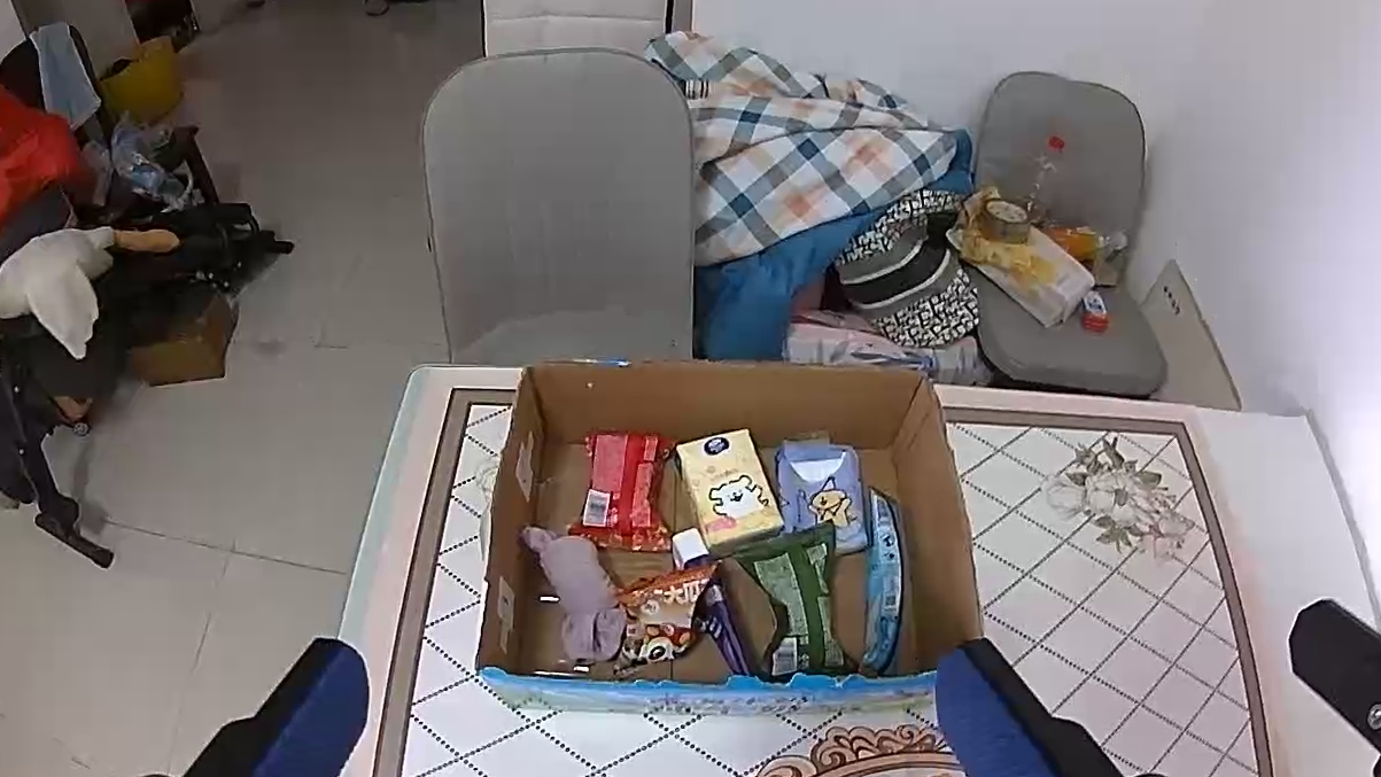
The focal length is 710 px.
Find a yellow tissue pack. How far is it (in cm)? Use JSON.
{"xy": [730, 491], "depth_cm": 57.5}
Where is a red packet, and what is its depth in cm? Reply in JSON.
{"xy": [621, 486], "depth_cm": 59.4}
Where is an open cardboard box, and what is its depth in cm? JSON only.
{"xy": [945, 531], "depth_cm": 51.0}
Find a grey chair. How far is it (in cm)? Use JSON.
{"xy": [564, 210], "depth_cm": 99.5}
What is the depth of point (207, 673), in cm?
123.4
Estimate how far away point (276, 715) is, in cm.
8.4
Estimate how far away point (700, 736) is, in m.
0.51
